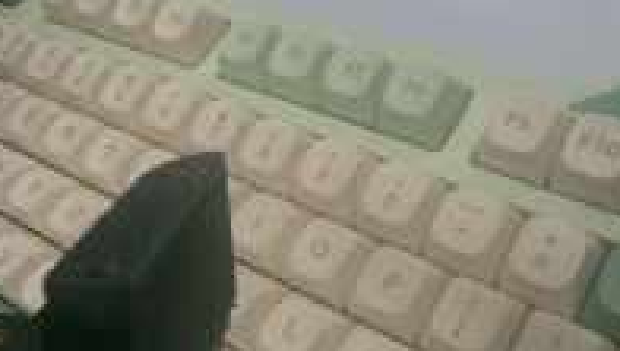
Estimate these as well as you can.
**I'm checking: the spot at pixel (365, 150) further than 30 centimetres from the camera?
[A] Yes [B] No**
[B]

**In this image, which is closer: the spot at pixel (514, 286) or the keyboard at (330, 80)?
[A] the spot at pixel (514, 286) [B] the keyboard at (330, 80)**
[A]

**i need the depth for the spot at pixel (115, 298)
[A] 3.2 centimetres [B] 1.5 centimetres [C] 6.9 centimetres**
[C]

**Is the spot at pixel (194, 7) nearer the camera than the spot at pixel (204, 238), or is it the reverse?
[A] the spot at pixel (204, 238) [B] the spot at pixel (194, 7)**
[A]

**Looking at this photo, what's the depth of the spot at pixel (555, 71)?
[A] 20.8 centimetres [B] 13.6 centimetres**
[A]

